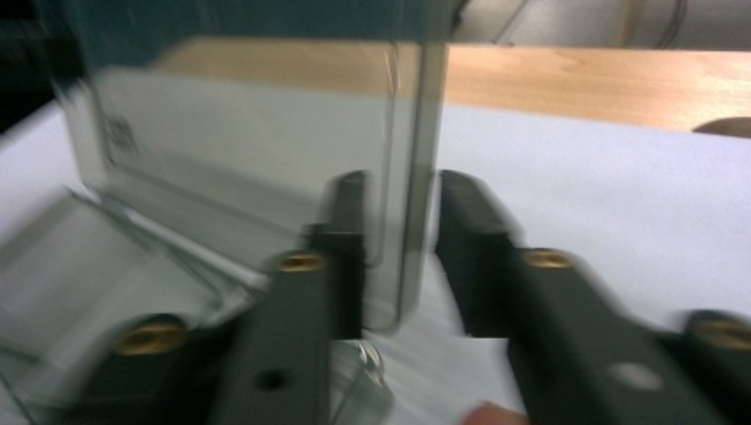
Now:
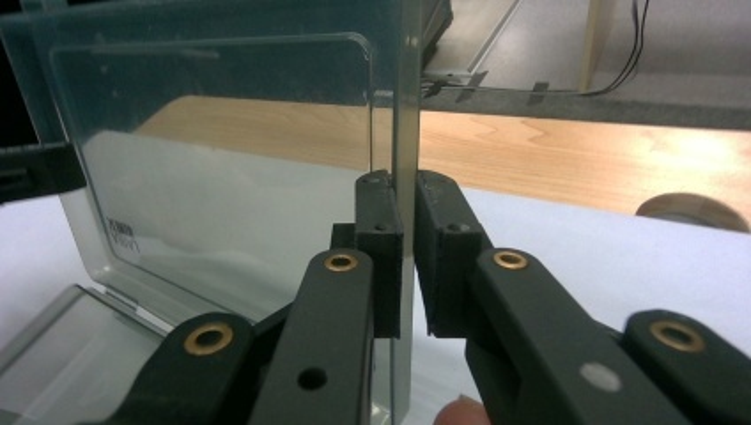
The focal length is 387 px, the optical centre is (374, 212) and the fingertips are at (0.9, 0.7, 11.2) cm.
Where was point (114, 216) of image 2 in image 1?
[115, 115]
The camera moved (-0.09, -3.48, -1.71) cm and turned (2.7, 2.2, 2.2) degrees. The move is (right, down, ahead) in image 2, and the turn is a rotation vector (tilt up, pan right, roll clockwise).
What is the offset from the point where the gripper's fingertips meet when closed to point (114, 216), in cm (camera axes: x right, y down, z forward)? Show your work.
In image 1: (115, 115)
Lens distortion: small
With the camera's turn undone = (115, 115) rotated by (-2.7, -2.2, -2.2) degrees = (92, 142)
Parallax in y = 142 - 216 = -74 px
Pixels from centre = 142 - 212 = -70 px
Depth = (focal length * move down - pixels from centre * move ahead) / parallax = (387 * (-3.48) - (-70) * (-1.71)) / (-74) = (-1346.76 - 119.7) / (-74) = -1466.46 / (-74) = 19.8 cm
Right of the camera: about -13.5 cm
Down from the camera: about 0.2 cm
From the fingertips = (right, down, depth) - fingertips = (-13.5, 0.2, 19.8) - (0.9, 0.7, 11.2) = (-14.4, -0.5, 8.6) cm
Would the fingertips close on that exact spot? no
